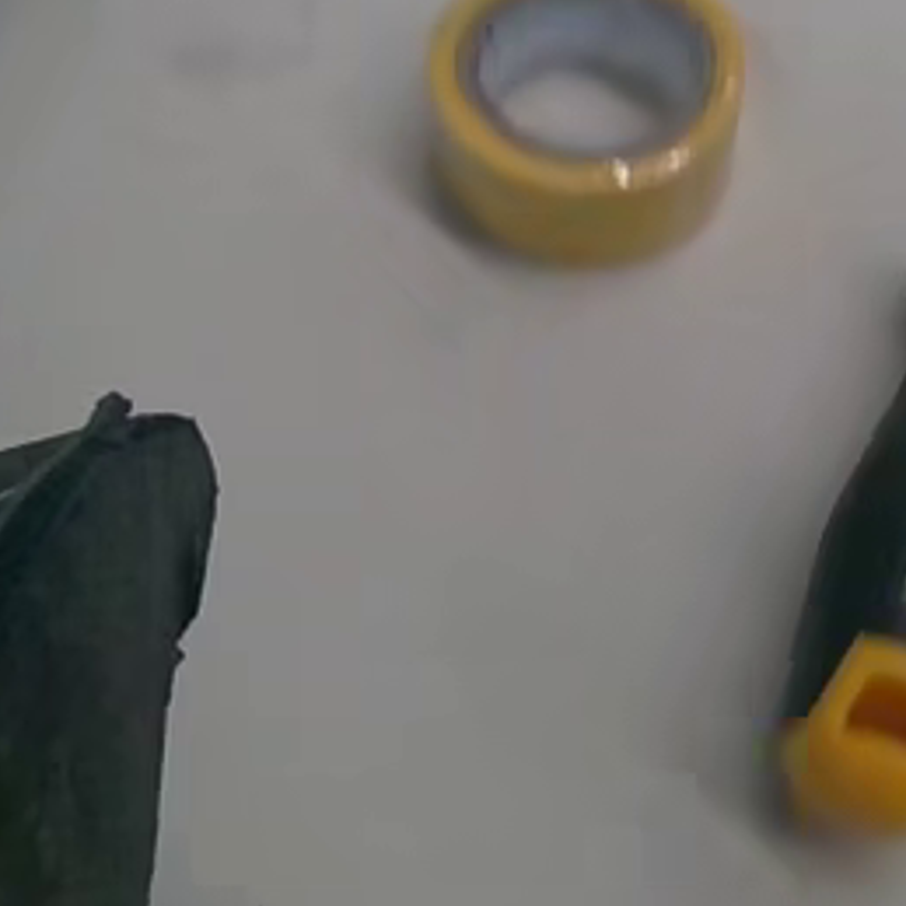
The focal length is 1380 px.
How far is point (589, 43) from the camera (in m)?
0.211
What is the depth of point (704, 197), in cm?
19.8
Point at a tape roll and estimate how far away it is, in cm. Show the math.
Position in the image: (620, 15)
Edge pixels: (435, 106), (739, 106)
Span in the image = 739 − 435 = 304 px
Physical span ≈ 4.3 cm
Distance from the camera = focal length × physical span / span in the image = 1380 × 4.3 / 304 = 19.5 cm
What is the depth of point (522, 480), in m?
0.179
